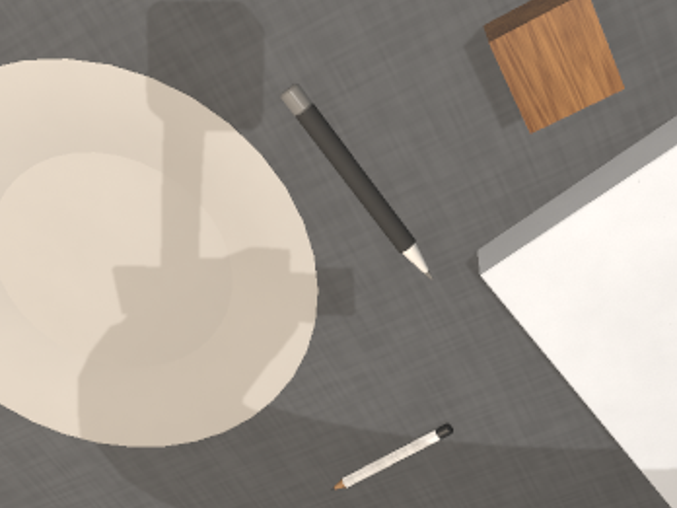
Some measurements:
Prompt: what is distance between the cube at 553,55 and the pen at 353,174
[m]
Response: The distance is about 0.110 m.

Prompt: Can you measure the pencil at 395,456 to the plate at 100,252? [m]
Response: It comes to 0.200 m.

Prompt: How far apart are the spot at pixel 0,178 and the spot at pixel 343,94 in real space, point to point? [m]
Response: ~0.175 m

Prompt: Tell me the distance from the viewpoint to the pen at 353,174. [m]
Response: About 0.364 m.

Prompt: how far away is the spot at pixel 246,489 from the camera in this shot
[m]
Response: Approximately 0.472 m.

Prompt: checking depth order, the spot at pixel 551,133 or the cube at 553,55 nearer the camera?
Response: It looks like the cube at 553,55 is nearer.

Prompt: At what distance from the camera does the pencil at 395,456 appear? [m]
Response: Around 0.440 m.

